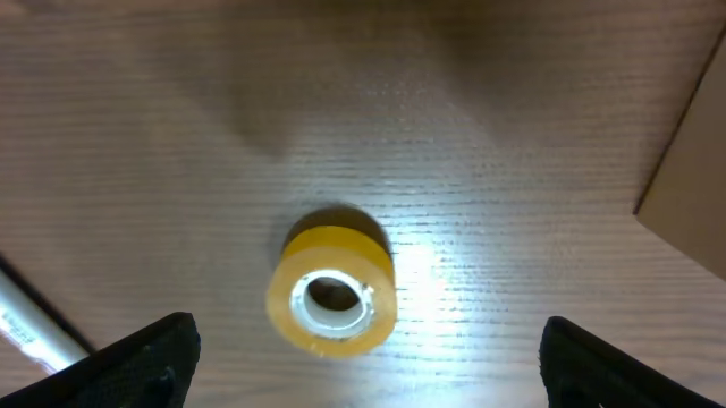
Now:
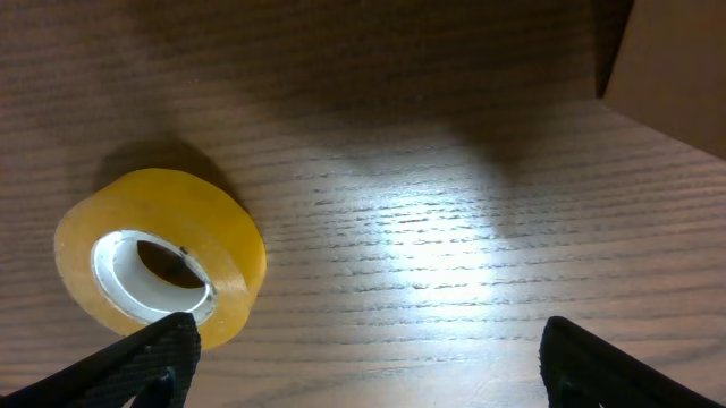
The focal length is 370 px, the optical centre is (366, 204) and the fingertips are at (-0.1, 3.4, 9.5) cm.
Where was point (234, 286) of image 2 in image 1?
[388, 304]
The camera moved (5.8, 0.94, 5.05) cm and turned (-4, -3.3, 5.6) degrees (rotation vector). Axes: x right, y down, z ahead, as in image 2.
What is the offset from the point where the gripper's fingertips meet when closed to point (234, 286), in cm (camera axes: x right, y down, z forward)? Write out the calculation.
In image 1: (388, 304)
Lens distortion: small
Without the rotation = (388, 304) rotated by (4, 3.3, -5.6) degrees = (417, 274)
Shift in x = 417 - 234 = 183 px
Pixels from centre = 417 - 366 = 51 px
Depth = (focal length * move right - pixels from centre * move ahead) / shift = (370 * 5.8 - 51 * 5.05) / 183 = (2146 - 257.55) / 183 = 1888.45 / 183 = 10.3 cm
Right of the camera = (x - centre x) * depth / focal length = (234 - 366) * 10.3 / 370 = -3.7 cm
Down from the camera = (y - centre y) * depth / focal length = (286 - 204) * 10.3 / 370 = 2.3 cm
Offset = (right, down, depth) - fingertips = (-3.7, 2.3, 10.3) - (-0.1, 3.4, 9.5) = (-3.6, -1.1, 0.8) cm
Between the fingers? maybe
